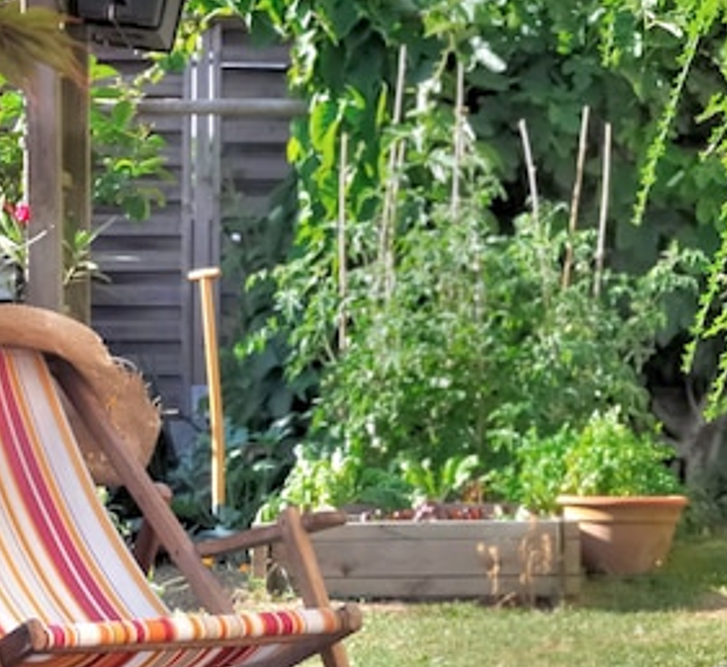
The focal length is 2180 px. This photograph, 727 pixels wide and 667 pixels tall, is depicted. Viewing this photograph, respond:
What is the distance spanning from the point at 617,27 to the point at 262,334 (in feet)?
5.25

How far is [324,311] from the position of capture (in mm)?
7256

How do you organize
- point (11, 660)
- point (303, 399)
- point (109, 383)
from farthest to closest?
point (303, 399)
point (109, 383)
point (11, 660)

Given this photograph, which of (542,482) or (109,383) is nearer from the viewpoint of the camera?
(109,383)

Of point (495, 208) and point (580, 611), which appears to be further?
point (495, 208)

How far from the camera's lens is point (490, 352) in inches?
277

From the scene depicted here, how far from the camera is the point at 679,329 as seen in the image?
766 centimetres

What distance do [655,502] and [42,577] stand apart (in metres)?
3.27

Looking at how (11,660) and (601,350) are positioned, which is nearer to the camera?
(11,660)

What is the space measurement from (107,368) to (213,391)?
2652mm

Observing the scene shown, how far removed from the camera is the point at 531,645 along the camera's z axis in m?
5.62

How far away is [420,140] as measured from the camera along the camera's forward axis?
743 centimetres

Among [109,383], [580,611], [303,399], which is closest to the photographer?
[109,383]

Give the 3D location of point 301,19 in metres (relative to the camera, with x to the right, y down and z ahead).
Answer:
(-0.22, -1.12, 7.75)

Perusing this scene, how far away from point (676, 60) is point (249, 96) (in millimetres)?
1650

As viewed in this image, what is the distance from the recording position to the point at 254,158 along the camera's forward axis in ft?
26.5

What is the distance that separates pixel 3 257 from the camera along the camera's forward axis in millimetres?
5629

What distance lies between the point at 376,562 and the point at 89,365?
2.50 m

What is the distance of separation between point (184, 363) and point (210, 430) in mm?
526

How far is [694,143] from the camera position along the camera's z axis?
25.6 ft

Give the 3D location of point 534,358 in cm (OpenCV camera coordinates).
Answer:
(55, 8, 702)

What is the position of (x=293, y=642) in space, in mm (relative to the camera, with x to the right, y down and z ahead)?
(-102, 450, 3175)

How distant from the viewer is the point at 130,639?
297 centimetres
